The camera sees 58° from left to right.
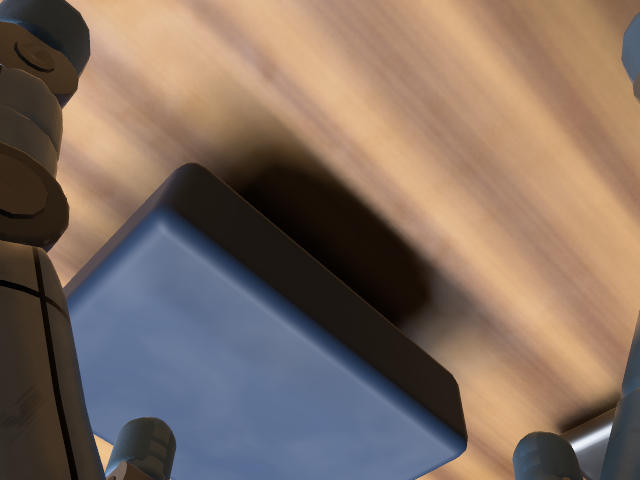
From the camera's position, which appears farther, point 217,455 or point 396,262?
point 396,262

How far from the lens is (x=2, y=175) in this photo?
62 millimetres

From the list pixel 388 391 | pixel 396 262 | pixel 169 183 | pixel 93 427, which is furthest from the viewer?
pixel 396 262

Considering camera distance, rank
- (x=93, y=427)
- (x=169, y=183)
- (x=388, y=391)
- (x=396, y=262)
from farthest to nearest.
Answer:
(x=396, y=262)
(x=93, y=427)
(x=388, y=391)
(x=169, y=183)

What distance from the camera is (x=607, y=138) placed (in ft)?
0.839

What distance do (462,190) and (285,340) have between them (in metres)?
0.111

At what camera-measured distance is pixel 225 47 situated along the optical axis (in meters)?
0.245

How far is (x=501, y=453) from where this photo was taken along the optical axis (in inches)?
14.76

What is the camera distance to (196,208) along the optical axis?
0.217 metres

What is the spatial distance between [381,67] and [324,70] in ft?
0.079

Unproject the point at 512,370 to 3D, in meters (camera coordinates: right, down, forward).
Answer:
(0.111, 0.075, 0.335)

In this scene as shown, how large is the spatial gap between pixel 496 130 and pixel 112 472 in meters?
0.203

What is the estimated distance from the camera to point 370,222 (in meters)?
0.287

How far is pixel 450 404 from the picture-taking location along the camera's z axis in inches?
10.78

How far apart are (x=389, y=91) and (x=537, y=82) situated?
6.2 centimetres

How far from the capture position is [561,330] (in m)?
0.316

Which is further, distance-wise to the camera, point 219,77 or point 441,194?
point 441,194

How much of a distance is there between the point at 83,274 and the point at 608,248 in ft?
0.806

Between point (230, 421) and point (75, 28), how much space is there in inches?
8.00

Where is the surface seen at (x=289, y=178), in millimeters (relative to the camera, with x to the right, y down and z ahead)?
(-15, -29, 276)

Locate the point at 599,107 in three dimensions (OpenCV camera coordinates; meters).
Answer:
(0.120, -0.057, 0.249)

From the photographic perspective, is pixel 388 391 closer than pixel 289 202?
Yes

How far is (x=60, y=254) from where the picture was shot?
31.0 centimetres
